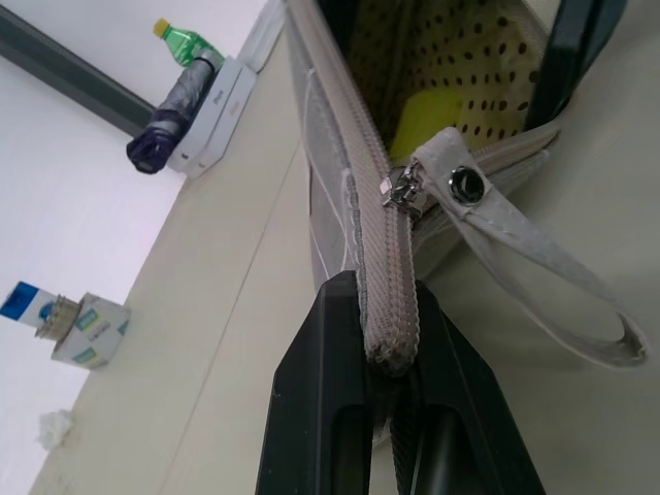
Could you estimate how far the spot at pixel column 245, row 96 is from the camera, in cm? 61.6cm
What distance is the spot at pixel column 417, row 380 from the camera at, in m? 0.061m
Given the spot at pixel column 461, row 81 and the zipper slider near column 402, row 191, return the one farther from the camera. the spot at pixel column 461, row 81
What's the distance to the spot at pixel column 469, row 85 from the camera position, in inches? 6.1in
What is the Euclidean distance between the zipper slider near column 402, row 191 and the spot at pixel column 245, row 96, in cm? 60.6cm
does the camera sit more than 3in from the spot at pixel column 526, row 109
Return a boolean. true
